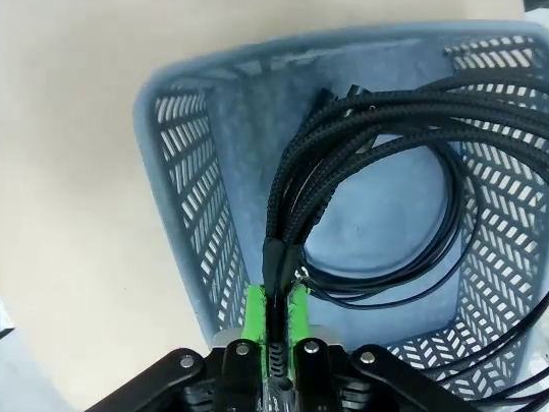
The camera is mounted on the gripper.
Query: Say the depth of the spot at pixel (185,211). Give it in centimeters. Round it. Use a full sentence.
Result: From the lens, the spot at pixel (185,211) is about 18 cm away.
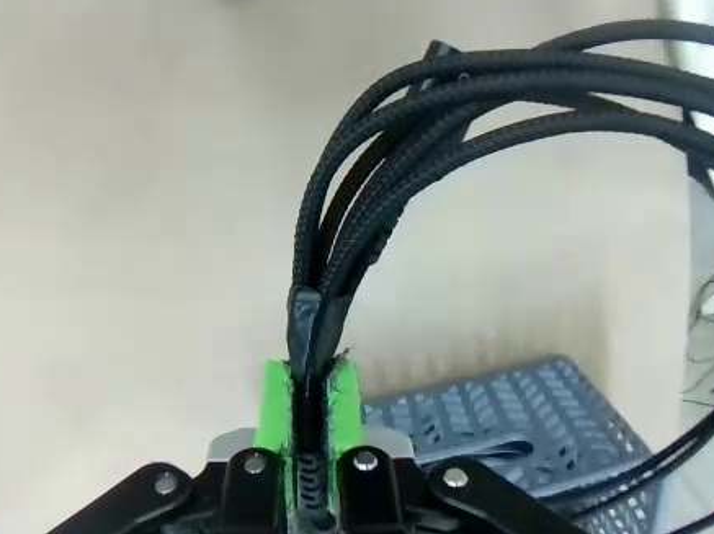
Query: Say the depth of the spot at pixel (124,273). Give it in centimeters. Round it. Use a full sentence.
Result: From the lens, the spot at pixel (124,273) is about 34 cm away.
